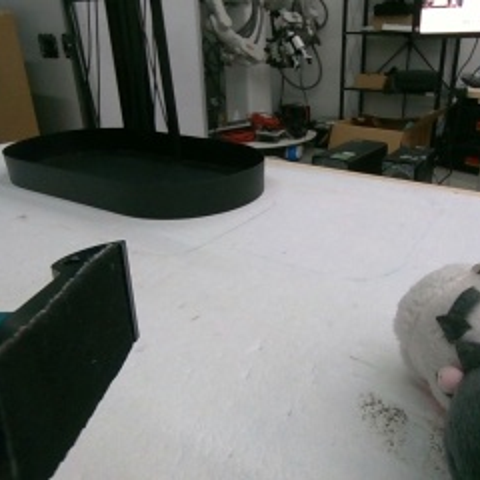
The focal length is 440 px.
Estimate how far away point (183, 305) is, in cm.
23.9
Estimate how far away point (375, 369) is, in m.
0.193
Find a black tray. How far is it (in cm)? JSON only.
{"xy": [109, 165], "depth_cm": 49.6}
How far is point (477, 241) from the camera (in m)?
0.315
